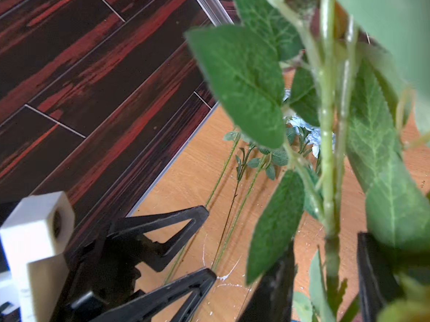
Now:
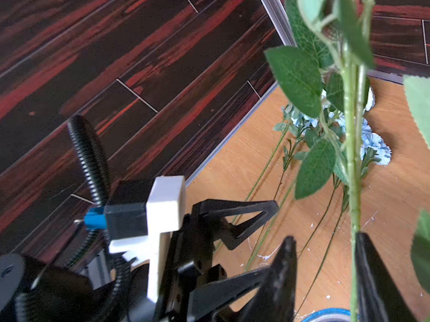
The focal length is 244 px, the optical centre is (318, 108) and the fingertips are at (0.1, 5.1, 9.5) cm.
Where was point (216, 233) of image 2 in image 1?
[136, 256]
